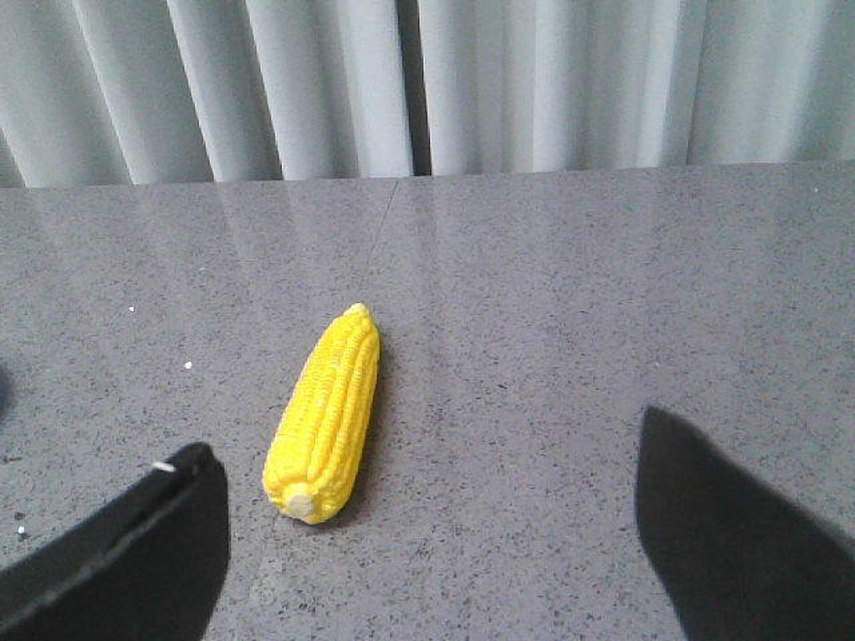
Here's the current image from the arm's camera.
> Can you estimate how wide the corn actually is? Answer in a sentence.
My estimate is 4.9 centimetres.
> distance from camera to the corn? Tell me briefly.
Maybe 36.4 centimetres.
